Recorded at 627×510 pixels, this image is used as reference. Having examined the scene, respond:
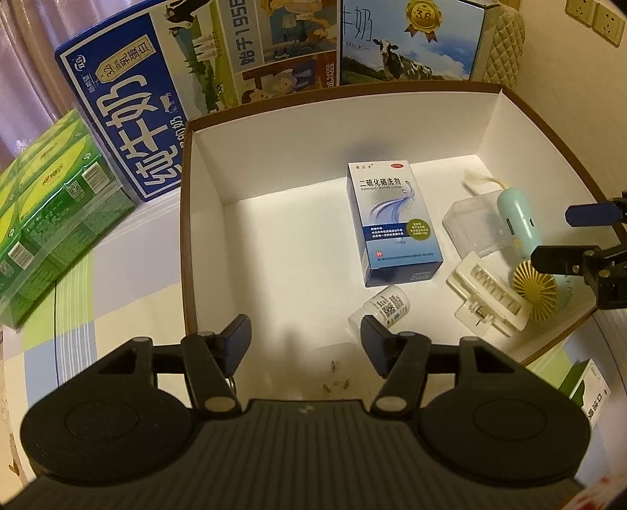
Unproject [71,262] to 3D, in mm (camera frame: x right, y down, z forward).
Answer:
(-293, 16, 279)

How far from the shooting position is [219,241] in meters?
0.25

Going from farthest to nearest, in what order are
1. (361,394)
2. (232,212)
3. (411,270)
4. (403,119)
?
1. (232,212)
2. (403,119)
3. (411,270)
4. (361,394)

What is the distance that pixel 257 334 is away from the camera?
0.24 meters

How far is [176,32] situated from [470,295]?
1.162ft

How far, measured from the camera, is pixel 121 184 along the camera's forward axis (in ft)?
0.93

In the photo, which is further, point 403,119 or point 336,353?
point 403,119

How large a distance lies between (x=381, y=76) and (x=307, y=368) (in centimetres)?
38.1

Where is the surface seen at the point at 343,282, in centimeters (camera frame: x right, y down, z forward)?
(3.3, 2.9, 26.1)

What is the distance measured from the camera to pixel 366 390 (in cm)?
21.3

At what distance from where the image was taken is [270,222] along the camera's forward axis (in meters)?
0.30

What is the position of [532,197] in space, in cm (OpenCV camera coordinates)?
(25.9, -5.9, 25.7)

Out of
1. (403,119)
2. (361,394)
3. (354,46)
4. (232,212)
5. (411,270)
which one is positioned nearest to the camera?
(361,394)

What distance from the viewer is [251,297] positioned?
25.8 centimetres

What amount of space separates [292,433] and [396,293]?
188mm

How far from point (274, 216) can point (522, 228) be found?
24.5 centimetres

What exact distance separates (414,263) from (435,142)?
17.1 centimetres

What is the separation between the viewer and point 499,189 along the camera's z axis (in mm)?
307

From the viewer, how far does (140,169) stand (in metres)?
0.29

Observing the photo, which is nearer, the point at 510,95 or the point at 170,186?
the point at 510,95

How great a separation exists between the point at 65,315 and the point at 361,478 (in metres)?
0.37

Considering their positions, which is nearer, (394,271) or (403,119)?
(394,271)

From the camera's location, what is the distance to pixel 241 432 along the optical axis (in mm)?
51
